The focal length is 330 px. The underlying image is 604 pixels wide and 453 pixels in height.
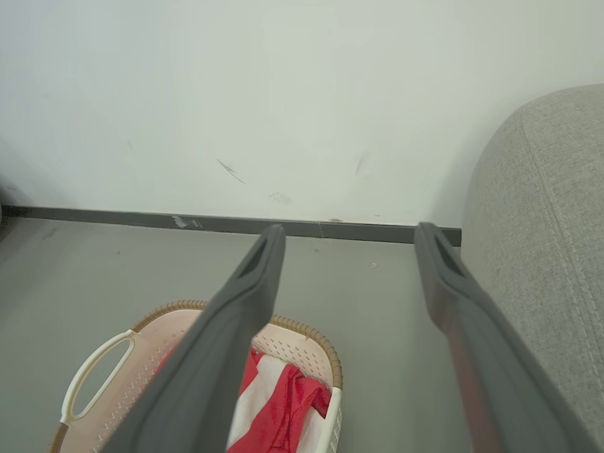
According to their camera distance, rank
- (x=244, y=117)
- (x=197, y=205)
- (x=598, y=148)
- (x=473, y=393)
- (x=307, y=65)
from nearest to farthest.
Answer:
1. (x=473, y=393)
2. (x=598, y=148)
3. (x=307, y=65)
4. (x=244, y=117)
5. (x=197, y=205)

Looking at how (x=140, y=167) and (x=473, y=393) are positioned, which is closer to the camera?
(x=473, y=393)

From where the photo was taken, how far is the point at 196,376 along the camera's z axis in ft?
0.216

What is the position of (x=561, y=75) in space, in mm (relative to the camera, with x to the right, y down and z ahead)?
(292, -170, 340)

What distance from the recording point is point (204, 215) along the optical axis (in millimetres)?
767

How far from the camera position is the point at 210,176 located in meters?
0.663

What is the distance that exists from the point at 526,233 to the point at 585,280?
62mm

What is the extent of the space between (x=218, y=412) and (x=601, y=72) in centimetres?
47.5

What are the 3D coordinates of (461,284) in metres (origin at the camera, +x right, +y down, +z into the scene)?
(0.040, 0.014, 0.079)

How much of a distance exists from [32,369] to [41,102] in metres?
0.499

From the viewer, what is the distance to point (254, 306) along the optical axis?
0.280 feet

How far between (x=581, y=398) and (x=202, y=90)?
0.556m

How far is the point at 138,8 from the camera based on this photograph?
456 millimetres

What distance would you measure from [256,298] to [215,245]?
697mm

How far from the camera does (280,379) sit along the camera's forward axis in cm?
44.4

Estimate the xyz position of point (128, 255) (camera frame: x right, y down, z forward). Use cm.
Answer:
(-40.0, 6.5, 80.7)

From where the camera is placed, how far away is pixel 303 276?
633 millimetres

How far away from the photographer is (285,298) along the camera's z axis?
608 mm

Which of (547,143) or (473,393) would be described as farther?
(547,143)

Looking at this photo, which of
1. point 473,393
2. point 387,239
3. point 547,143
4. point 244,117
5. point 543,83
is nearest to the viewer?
point 473,393

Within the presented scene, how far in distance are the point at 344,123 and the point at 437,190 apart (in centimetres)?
18.3

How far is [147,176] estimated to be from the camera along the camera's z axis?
72.5 cm

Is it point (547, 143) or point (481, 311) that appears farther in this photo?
point (547, 143)
